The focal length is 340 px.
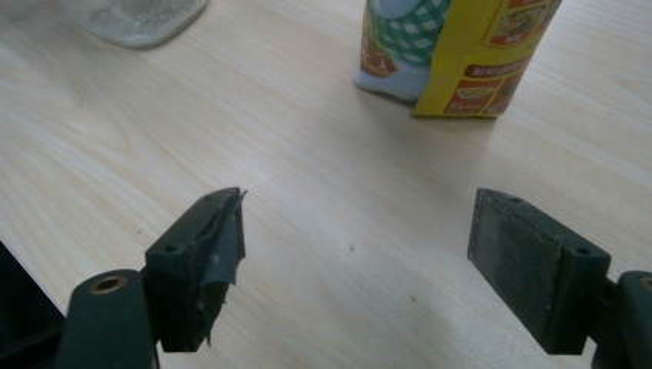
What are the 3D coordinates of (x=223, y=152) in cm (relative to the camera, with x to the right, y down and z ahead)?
(-5.0, -1.5, 16.3)

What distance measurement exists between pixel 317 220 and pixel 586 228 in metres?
0.114

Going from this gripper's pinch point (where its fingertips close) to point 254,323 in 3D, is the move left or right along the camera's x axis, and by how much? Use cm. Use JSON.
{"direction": "left", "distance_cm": 3.5}

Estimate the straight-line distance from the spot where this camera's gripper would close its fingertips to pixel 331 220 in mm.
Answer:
34

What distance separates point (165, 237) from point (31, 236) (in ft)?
0.395

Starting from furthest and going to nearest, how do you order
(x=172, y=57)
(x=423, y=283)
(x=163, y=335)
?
(x=172, y=57), (x=423, y=283), (x=163, y=335)

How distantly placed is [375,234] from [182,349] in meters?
0.090

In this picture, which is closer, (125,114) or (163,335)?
(163,335)

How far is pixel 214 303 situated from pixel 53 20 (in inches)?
9.89

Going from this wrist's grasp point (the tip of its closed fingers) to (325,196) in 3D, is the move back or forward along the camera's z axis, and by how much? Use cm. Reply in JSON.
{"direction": "forward", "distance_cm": 3.7}

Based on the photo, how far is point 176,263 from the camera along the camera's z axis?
63 millimetres

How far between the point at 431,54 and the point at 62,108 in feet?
0.629

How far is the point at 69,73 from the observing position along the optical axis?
0.194m

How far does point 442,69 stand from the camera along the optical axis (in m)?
0.130

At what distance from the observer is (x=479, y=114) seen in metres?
0.163

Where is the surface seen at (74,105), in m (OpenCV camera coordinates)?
(-0.138, -0.043, 0.182)

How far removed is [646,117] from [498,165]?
0.282 ft

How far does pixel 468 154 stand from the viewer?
159mm

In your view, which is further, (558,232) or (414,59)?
(414,59)

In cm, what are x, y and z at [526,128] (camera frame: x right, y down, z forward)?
(10.1, -2.8, 16.7)

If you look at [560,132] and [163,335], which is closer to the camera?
[163,335]

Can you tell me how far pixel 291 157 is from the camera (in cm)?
16.1

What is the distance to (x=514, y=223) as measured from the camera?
0.262 ft

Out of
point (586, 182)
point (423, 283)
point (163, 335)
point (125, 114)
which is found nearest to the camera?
point (163, 335)

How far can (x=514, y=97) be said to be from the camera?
17.7 cm

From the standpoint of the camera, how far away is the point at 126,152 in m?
0.165

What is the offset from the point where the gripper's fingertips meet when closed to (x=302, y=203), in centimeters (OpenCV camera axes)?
(-1.9, 0.2, 3.6)
